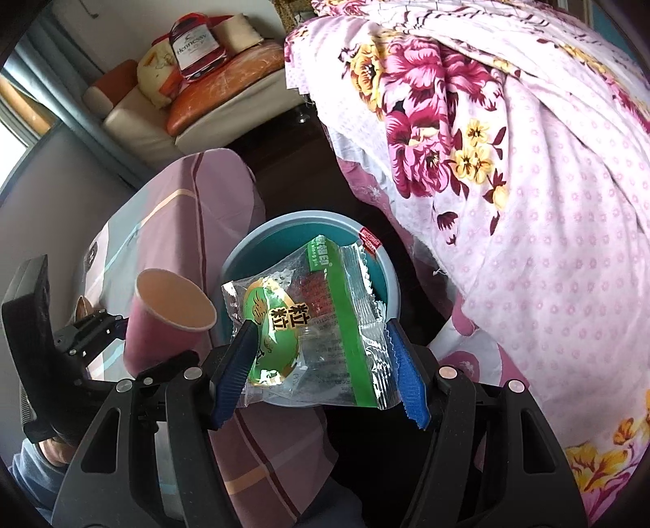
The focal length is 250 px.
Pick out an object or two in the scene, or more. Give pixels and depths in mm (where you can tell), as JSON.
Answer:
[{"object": "cream sofa", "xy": [137, 126], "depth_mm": 750}, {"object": "clear snack wrapper", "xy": [313, 325]}, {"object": "floral pink cover", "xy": [528, 162]}, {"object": "round blue bin", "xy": [389, 280], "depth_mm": 248}, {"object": "small red sticker", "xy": [369, 240], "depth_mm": 272}]

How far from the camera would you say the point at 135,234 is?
35.6 cm

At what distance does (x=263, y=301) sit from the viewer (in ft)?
0.387

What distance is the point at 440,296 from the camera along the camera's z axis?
15.25 inches

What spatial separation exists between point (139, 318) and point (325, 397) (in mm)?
137

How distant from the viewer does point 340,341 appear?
10.4 centimetres

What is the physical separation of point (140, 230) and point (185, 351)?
31.8cm

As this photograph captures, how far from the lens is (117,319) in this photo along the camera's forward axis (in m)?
0.170

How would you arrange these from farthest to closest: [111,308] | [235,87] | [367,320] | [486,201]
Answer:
[235,87]
[111,308]
[486,201]
[367,320]

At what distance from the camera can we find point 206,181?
0.446 m

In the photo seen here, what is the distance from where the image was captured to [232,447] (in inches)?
7.57

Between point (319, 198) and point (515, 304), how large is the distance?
88.1cm

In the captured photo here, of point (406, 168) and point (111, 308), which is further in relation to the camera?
point (111, 308)

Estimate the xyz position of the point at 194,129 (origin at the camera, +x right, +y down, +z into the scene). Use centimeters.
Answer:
(-56.7, -59.6, 89.9)

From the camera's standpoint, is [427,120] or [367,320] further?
[427,120]

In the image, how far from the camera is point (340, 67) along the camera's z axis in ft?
0.927

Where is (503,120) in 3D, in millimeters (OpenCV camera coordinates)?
(136, -105, 126)

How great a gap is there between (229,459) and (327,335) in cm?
20.4
